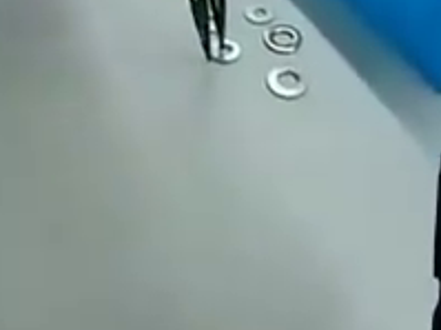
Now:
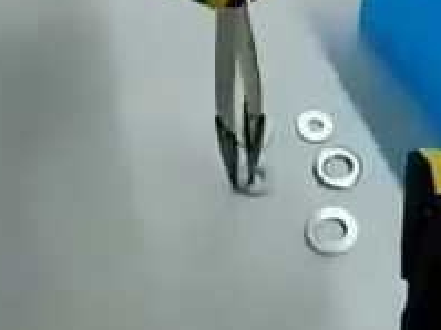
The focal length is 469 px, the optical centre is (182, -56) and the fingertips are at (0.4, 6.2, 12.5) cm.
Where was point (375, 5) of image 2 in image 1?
out of view
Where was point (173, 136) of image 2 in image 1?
[142, 39]
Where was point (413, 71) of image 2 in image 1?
out of view
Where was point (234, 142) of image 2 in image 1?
[205, 5]
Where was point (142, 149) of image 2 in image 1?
[115, 56]
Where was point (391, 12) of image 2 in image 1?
out of view
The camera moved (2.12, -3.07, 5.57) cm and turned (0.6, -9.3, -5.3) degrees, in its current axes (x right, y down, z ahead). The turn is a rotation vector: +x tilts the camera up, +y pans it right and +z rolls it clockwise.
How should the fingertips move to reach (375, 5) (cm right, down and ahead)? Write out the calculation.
Match in image 1: out of view, so can't triangulate
Depth ≈ 21.1 cm
Right of the camera ≈ 9.3 cm
Down from the camera ≈ 2.9 cm
From the fingertips = (right, down, depth) - fingertips = (9.3, 2.9, 21.1) - (0.4, 6.2, 12.5) = (8.9, -3.3, 8.6) cm
Between the fingers? no
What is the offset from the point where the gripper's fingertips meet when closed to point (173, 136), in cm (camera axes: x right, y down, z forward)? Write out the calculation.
Match in image 1: (142, 39)
Lens distortion: too large to triangulate
Depth ≈ 18.3 cm
Right of the camera ≈ -0.4 cm
Down from the camera ≈ 8.0 cm
From the fingertips = (right, down, depth) - fingertips = (-0.4, 8.0, 18.3) - (0.4, 6.2, 12.5) = (-0.8, 1.8, 5.8) cm
Between the fingers? no
